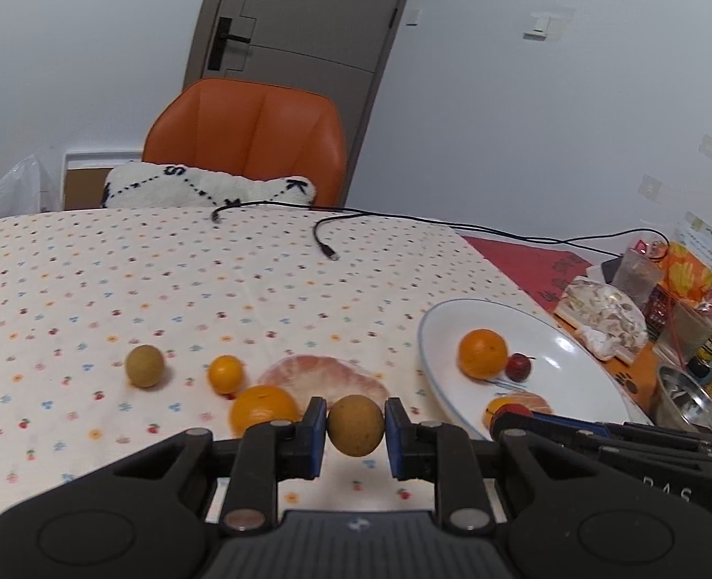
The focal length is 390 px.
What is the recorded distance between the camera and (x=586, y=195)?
34.32 inches

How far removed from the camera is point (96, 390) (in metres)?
0.198

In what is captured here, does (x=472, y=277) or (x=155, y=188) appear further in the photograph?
(x=155, y=188)

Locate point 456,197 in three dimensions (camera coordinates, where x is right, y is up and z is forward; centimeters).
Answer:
(35.1, 32.7, 129.9)

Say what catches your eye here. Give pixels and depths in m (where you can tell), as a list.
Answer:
- white cushion (206, 188): 0.758 m
- orange chair (248, 136): 0.855 m
- round brown fruit (355, 424): 0.133 m
- metal bowl (692, 400)
- pomelo segment (325, 377): 0.248 m

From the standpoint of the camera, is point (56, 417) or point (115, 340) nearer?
point (56, 417)

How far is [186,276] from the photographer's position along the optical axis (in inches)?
13.13

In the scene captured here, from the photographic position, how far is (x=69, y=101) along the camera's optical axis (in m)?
1.088

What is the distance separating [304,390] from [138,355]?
10.9 centimetres

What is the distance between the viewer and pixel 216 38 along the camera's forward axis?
1.246 m

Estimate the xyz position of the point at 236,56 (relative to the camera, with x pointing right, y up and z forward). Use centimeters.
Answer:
(-49.0, 97.6, 133.3)

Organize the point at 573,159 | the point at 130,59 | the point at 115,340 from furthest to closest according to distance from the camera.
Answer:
the point at 130,59 → the point at 573,159 → the point at 115,340

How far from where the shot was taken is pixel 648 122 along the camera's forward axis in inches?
26.70

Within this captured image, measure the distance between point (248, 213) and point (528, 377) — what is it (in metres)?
0.393

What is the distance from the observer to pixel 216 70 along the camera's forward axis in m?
1.330

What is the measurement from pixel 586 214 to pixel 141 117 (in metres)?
1.627

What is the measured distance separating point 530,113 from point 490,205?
13.06 inches

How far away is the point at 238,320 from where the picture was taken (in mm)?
301
